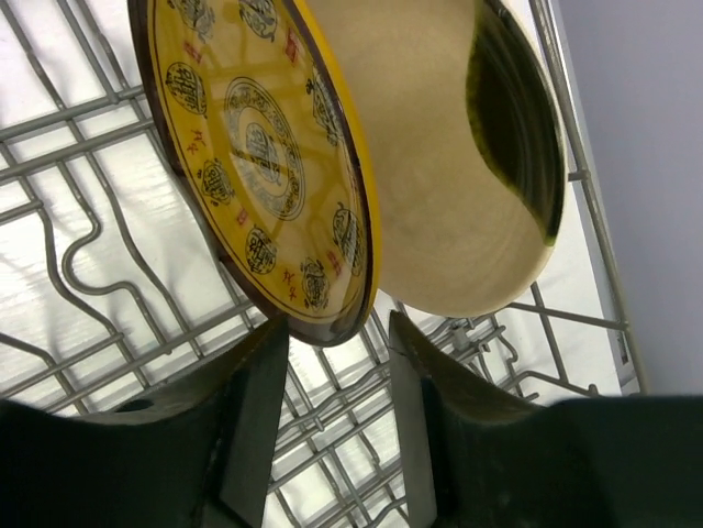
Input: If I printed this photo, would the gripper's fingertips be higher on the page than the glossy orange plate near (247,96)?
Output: no
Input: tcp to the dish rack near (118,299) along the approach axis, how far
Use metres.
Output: 0.041 m
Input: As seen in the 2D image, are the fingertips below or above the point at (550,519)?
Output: above
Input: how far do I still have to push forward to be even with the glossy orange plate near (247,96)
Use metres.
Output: 0.064 m
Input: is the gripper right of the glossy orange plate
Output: yes
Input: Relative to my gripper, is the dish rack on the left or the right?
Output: left
